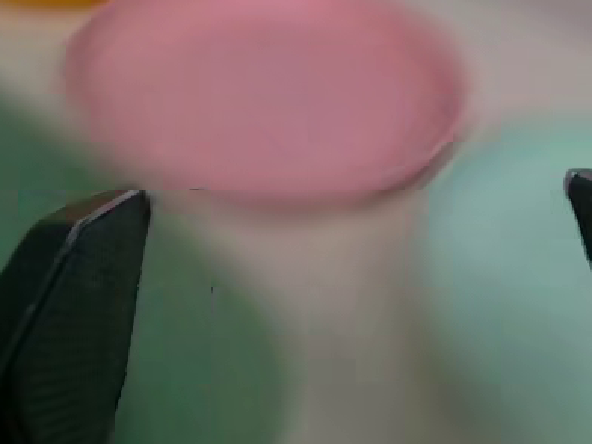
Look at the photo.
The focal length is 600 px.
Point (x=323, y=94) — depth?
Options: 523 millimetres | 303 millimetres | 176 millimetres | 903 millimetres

303 millimetres

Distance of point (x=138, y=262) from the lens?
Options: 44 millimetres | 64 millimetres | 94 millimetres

94 millimetres

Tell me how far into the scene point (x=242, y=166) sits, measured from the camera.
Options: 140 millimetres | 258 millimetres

258 millimetres

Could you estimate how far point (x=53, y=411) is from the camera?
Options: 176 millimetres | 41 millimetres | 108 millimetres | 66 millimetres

66 millimetres

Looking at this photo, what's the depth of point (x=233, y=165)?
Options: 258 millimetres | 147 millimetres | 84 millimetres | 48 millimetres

258 millimetres

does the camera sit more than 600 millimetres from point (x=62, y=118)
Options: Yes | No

No

